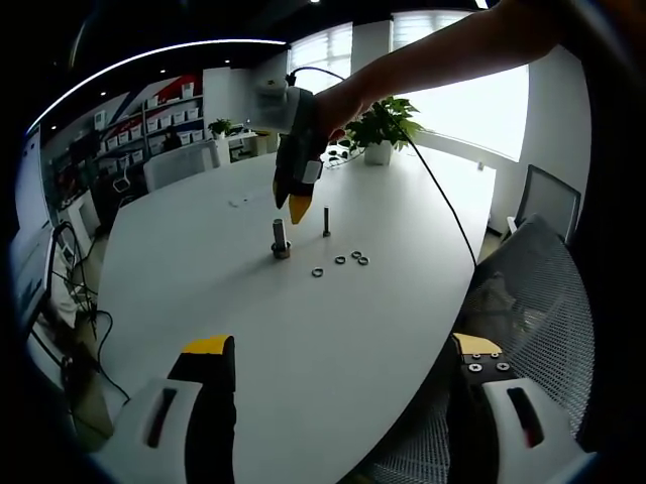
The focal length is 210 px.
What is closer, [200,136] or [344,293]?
[344,293]

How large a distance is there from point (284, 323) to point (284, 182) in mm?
207

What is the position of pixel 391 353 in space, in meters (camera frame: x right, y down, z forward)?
(0.066, 0.129, 0.229)

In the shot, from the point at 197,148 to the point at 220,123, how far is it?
2.203 metres

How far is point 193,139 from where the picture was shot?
3373 mm

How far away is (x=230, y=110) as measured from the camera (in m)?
3.902

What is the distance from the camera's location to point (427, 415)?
0.518ft

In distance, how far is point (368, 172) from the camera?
0.844 metres

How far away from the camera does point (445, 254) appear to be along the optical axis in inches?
15.49

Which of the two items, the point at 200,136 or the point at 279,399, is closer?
the point at 279,399

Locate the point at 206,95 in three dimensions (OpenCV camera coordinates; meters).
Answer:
(-2.901, -3.394, 3.220)

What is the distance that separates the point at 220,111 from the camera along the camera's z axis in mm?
3709

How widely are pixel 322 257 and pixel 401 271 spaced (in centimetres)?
13.9

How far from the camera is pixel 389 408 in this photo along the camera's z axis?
171 mm

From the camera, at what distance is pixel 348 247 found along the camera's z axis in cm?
40.4

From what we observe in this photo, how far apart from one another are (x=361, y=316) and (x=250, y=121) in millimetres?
288

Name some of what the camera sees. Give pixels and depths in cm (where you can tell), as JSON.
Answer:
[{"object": "mesh chair", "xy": [534, 293]}, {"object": "small upright bolt", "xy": [327, 221], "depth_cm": 41.8}, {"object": "large upright bolt", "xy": [279, 239], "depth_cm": 35.4}]

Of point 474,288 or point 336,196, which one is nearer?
point 474,288
